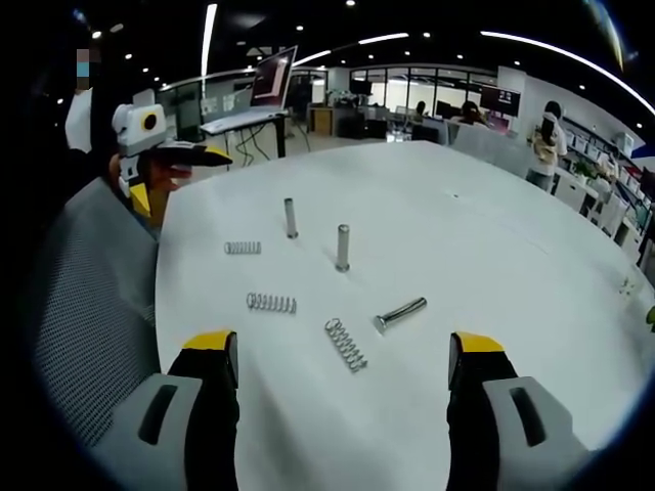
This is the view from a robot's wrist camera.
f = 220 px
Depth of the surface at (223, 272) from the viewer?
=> ~24.9 centimetres
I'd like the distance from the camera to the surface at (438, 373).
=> ~14.7 centimetres
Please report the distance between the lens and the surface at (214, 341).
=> ~7.5 centimetres
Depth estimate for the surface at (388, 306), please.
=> ~21.3 centimetres
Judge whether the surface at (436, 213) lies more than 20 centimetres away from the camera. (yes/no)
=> yes
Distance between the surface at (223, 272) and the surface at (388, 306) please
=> ~20.2 centimetres
